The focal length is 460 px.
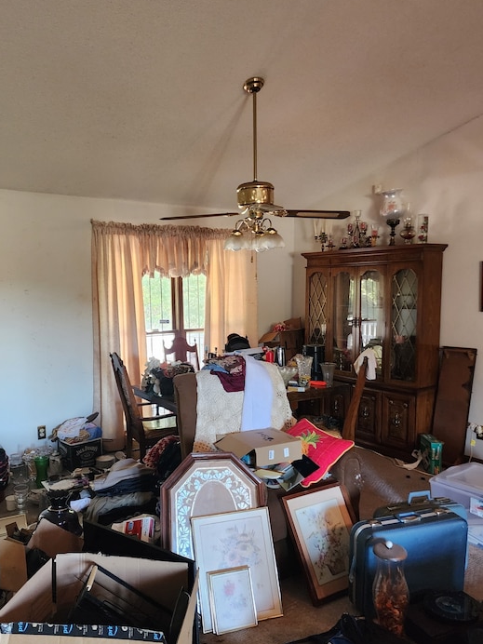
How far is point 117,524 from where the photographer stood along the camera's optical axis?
2.09 metres

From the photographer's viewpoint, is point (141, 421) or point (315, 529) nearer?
point (315, 529)

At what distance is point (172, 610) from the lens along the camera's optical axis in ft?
5.07

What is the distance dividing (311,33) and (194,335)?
3.08 m

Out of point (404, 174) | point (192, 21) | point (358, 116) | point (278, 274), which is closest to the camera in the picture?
point (192, 21)

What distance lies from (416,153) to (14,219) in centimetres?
364

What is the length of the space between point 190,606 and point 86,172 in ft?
11.2

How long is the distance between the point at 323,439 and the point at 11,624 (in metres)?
1.60

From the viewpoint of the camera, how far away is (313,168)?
450 centimetres

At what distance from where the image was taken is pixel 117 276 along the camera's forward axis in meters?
4.43

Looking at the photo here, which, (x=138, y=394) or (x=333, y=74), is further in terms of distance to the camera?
(x=138, y=394)

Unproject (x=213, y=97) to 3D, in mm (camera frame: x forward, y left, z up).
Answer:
(3039, 181, 1438)

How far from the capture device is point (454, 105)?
3.67 meters

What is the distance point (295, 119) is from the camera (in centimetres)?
351

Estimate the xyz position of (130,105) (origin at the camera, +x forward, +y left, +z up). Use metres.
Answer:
(3.01, 0.71, 1.38)

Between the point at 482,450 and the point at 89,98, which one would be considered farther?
the point at 482,450

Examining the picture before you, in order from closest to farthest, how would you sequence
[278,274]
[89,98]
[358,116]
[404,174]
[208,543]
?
[208,543]
[89,98]
[358,116]
[404,174]
[278,274]

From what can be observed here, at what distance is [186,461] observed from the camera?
1.97 m

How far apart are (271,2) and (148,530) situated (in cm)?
259

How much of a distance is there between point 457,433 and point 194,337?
2.71 meters

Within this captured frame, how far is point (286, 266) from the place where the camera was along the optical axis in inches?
224

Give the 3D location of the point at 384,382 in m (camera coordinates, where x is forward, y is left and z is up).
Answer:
(4.32, -1.34, -0.57)

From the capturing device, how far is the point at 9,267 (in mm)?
3929
